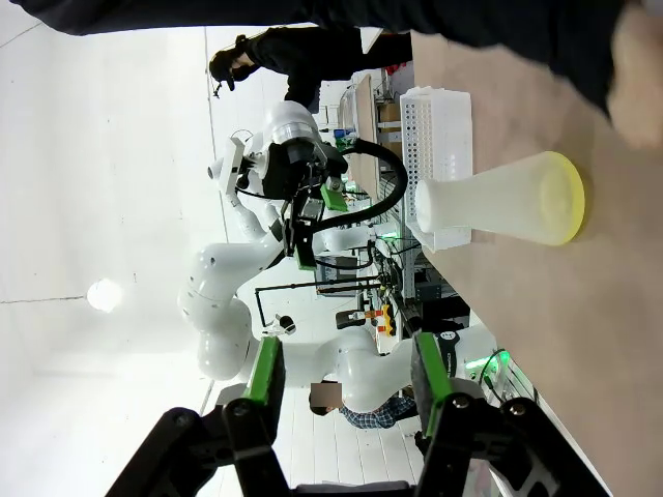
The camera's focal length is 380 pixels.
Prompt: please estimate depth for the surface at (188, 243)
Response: That's 420.1 cm.

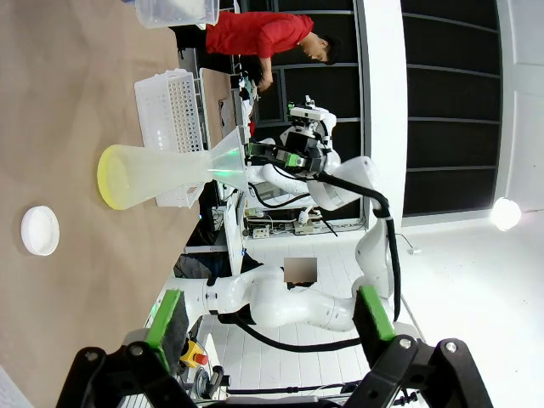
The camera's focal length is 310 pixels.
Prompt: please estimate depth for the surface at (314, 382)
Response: That's 254.6 cm.

